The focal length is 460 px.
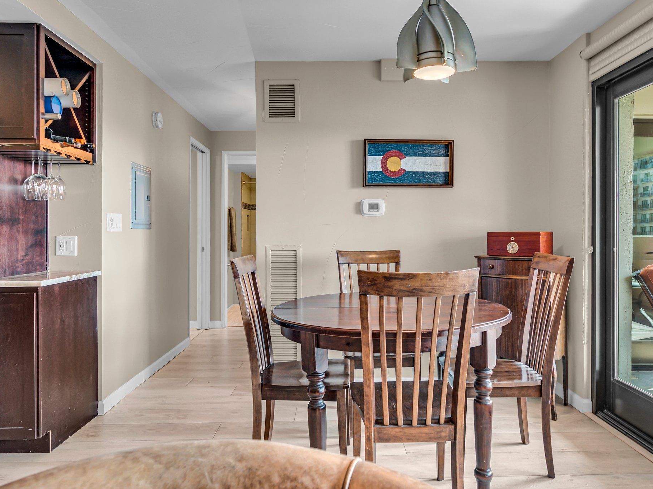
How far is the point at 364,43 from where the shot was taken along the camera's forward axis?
3.00m

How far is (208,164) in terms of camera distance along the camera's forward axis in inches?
208

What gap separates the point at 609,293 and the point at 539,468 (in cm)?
119

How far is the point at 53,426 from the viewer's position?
2.38 metres

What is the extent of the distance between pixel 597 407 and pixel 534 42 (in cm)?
235

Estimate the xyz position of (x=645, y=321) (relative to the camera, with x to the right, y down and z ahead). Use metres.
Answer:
(1.73, 0.42, 2.45)

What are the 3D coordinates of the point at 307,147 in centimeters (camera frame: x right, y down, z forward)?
(-14, -70, 332)

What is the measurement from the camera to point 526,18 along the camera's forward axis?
2639 millimetres

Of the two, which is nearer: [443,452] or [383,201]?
[443,452]

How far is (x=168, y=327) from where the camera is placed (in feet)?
13.4

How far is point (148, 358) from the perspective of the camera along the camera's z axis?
361 centimetres

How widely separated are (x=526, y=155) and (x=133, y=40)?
9.17 ft

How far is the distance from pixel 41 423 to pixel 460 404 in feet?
6.58

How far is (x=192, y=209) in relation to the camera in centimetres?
497

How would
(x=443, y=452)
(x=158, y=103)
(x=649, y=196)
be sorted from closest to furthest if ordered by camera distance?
1. (x=443, y=452)
2. (x=649, y=196)
3. (x=158, y=103)

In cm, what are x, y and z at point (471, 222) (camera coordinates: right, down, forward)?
(106, -16, 333)

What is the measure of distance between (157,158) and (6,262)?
1578 millimetres

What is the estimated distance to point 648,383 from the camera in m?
2.41

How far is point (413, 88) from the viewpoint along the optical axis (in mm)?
3302

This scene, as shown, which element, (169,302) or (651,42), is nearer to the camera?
(651,42)

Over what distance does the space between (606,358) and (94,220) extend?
3.23 meters

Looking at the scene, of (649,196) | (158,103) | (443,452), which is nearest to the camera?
(443,452)
